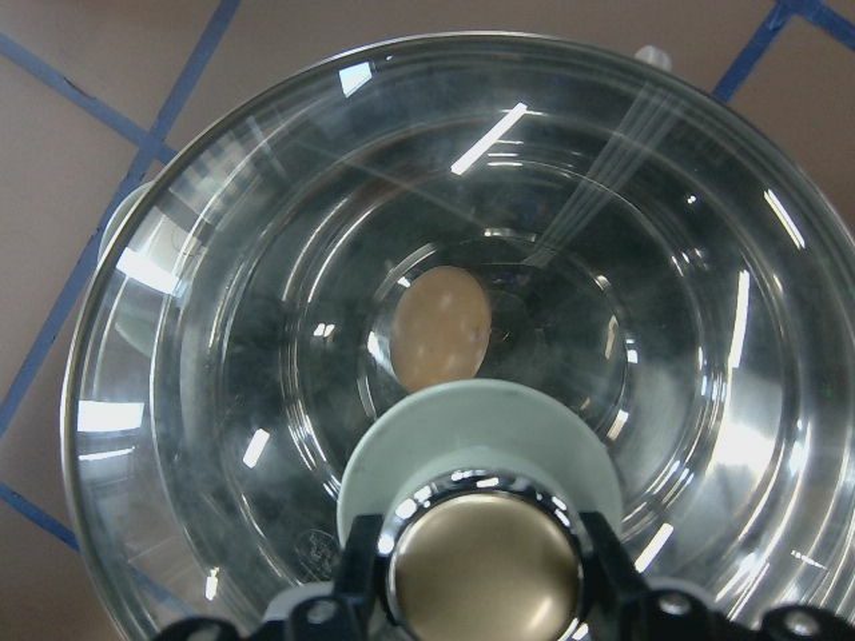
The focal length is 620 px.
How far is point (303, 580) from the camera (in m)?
0.244
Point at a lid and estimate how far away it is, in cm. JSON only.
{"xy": [663, 270], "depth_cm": 25.9}
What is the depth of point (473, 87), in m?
0.197
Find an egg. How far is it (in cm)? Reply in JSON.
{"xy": [441, 323], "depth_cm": 26.9}
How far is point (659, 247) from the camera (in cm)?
25.4
